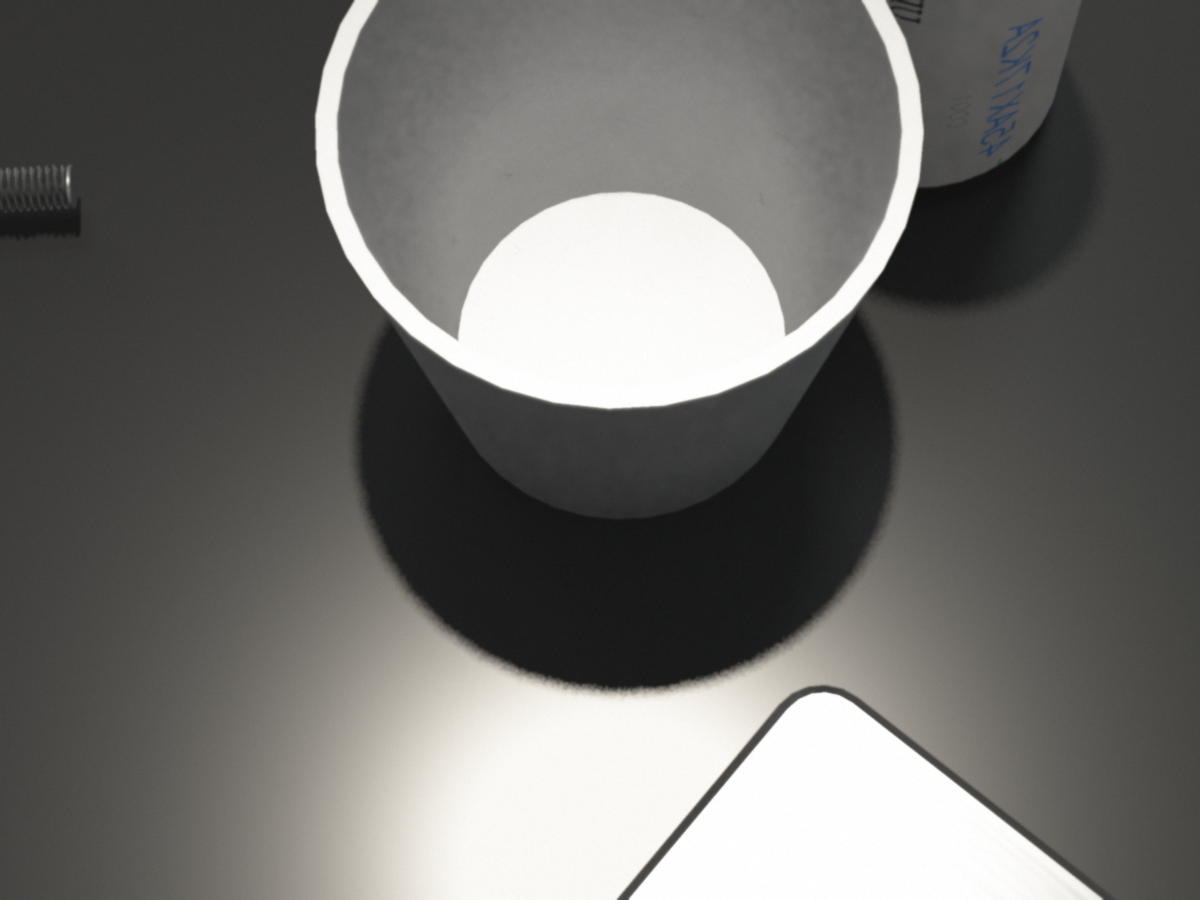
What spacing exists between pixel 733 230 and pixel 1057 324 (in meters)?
0.059

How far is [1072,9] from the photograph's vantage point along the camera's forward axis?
49.5 centimetres

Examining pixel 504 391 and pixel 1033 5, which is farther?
pixel 1033 5

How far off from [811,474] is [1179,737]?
7.5 centimetres

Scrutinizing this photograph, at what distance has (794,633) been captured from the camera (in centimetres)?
50.9

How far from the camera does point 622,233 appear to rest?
1.738 feet

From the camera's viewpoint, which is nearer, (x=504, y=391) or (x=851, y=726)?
(x=504, y=391)

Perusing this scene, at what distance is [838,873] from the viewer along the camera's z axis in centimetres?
48.2

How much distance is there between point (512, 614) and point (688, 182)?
8.1 centimetres

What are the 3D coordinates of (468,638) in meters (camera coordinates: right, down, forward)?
(-0.022, 0.032, 0.509)

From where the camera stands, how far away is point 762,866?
1.584ft

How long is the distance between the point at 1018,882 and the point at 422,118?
0.504ft

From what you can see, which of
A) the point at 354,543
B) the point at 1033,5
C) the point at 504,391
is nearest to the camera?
the point at 504,391

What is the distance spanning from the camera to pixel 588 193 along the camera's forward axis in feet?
1.744

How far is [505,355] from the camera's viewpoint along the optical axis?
0.522 m

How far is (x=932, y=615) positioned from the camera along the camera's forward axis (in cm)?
50.9

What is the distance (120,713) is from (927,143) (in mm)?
166

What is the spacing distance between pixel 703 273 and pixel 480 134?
50mm

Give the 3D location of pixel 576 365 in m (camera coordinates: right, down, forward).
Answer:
(-0.004, -0.014, 0.521)

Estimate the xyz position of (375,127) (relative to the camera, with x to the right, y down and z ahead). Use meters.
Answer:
(-0.034, -0.049, 0.465)

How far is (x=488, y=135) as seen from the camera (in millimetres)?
503

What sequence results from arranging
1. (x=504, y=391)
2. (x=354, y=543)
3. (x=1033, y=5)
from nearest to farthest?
(x=504, y=391), (x=1033, y=5), (x=354, y=543)

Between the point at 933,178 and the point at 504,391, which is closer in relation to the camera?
the point at 504,391
